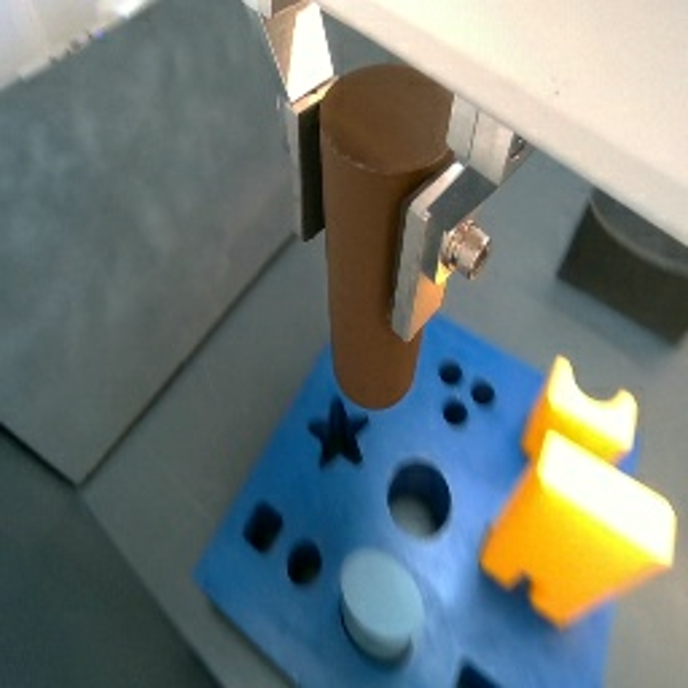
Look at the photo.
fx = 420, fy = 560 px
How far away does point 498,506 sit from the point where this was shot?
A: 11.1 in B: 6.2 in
A: 11.1 in
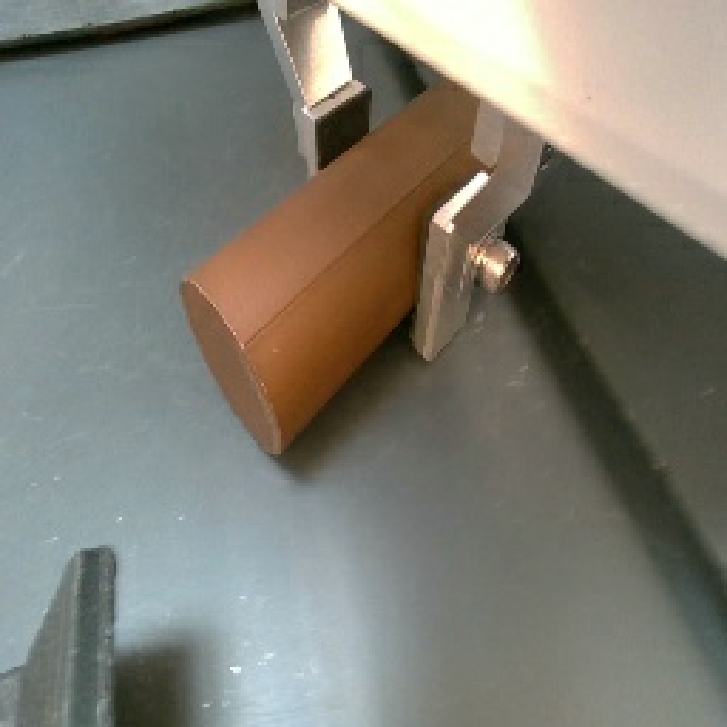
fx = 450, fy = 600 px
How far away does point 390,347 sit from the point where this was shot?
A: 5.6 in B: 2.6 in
A: 5.6 in
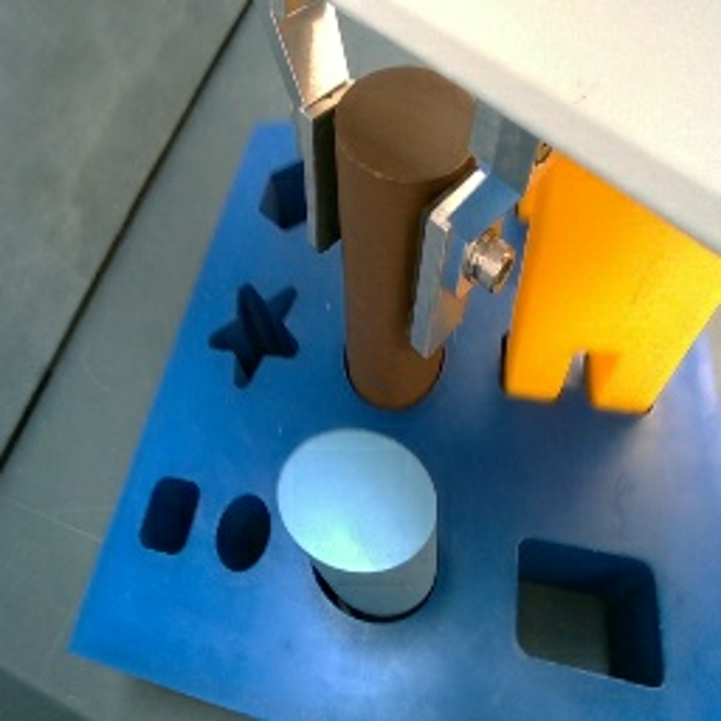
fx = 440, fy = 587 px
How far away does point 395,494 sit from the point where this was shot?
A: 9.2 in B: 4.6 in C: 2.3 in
B: 4.6 in
